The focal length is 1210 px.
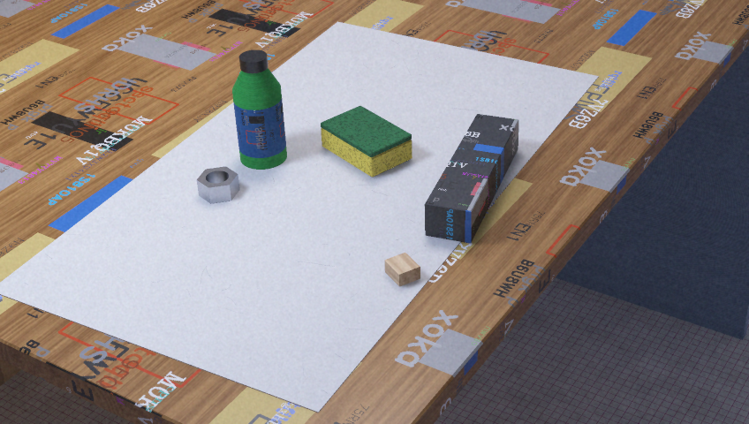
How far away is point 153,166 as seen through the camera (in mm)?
1350

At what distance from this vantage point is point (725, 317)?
6.907 feet

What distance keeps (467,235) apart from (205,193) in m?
0.29

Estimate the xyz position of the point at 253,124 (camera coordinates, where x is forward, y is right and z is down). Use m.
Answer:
(1.304, -0.130, -0.094)

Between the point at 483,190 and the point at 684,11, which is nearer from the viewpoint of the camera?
the point at 483,190

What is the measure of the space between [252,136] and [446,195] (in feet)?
0.79

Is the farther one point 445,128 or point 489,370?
point 489,370

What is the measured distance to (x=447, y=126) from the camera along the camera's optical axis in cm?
139.8

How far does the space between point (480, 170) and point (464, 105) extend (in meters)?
0.21

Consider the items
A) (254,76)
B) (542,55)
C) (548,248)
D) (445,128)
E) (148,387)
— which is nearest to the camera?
(148,387)

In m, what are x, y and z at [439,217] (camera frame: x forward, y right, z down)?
(1.200, 0.065, 0.006)

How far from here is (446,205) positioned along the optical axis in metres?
1.19

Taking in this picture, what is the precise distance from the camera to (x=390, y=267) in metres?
1.16

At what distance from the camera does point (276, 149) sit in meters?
1.33

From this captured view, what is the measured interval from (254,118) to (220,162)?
0.08 meters

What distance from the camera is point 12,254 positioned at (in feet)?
4.01

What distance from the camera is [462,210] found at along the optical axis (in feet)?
3.89
